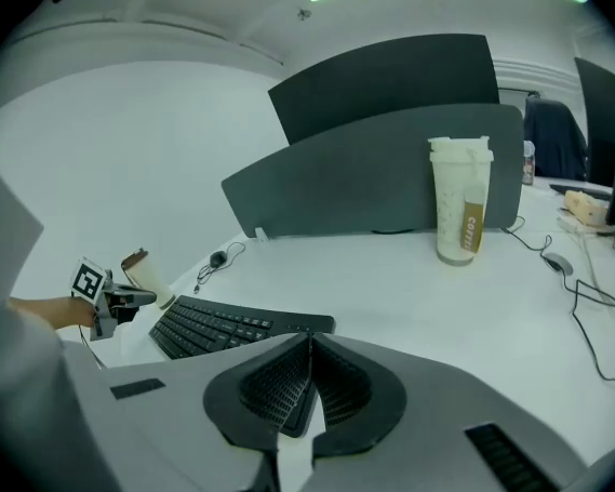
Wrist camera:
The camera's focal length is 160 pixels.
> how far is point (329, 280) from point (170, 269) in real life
67.7 centimeters
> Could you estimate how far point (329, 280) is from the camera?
29.6 centimeters
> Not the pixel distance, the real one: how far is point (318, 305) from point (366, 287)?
8.4 centimeters
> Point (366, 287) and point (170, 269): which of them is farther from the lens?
point (170, 269)
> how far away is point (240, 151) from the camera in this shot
81.5 centimeters
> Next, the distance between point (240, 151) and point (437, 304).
103.7 centimeters
